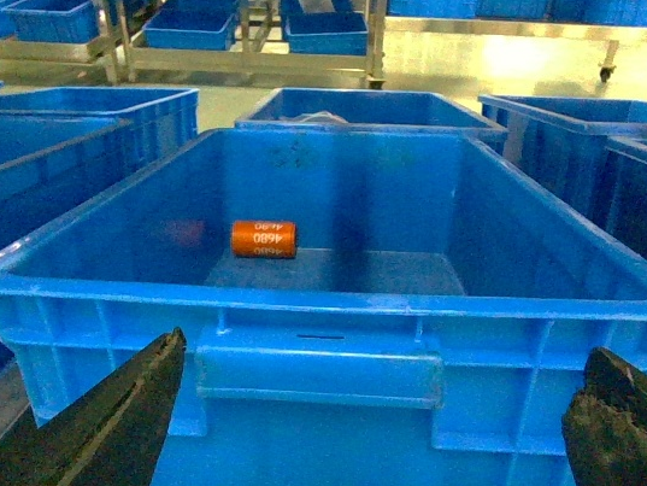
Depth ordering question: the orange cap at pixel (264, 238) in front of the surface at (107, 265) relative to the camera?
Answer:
Nope
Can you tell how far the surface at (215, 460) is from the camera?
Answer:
24.5 cm
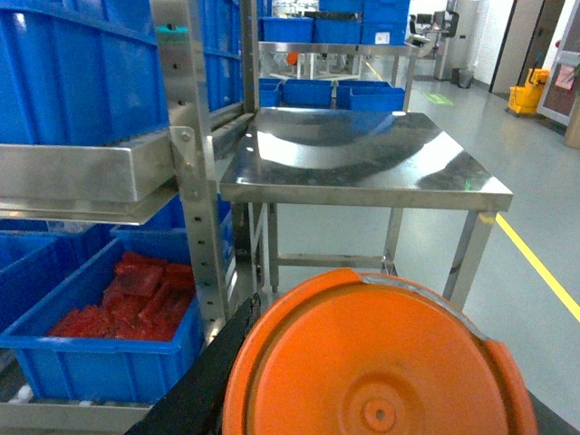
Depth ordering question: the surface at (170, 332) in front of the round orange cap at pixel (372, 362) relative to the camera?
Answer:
Nope
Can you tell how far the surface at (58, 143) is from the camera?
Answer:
45.2 cm
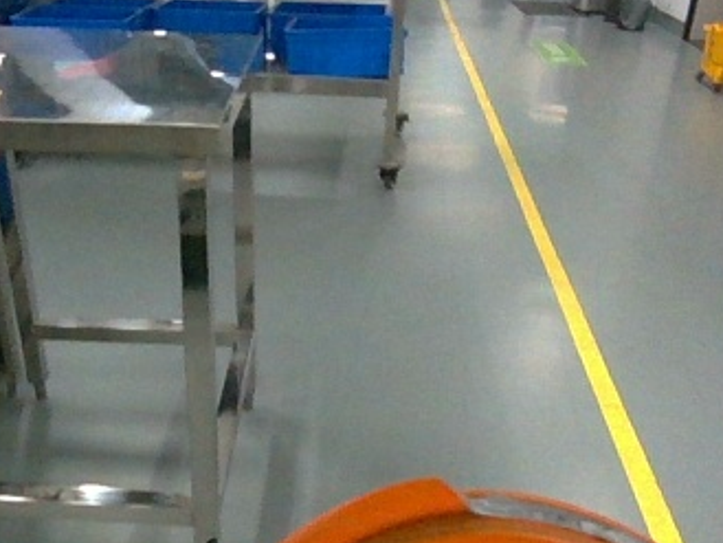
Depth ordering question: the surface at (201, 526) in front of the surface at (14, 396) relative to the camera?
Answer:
Yep
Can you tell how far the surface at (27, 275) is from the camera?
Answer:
181.8 cm
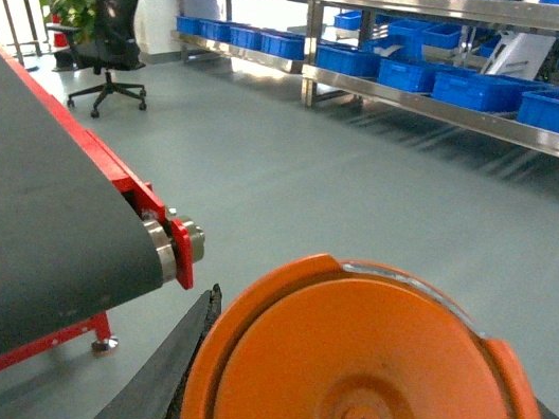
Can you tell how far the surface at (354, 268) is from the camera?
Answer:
7.9 cm
